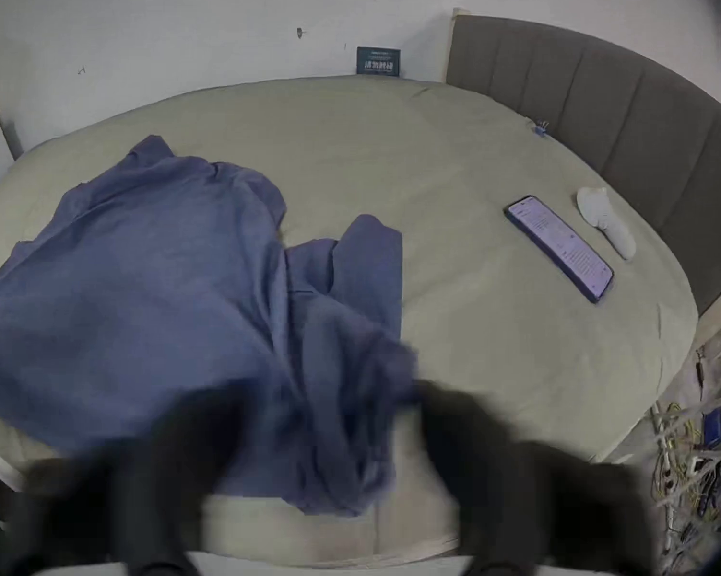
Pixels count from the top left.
Input: Depth estimate for the phone located at x=556, y=242, please. Measure in centimetres. Answer in a sentence.
Output: That's 27.5 cm.
Input: Estimate the real-world distance between the phone located at x=556, y=242 and the shirt located at x=134, y=282. Measure in centimetres. Tell me briefly.
Output: Looks like 48.4 cm.
Input: Tell me how far into the scene the shirt located at x=134, y=282 sits, measured from the camera. Measure in centimetres. Tell me briefly.
Output: About 22.3 cm.
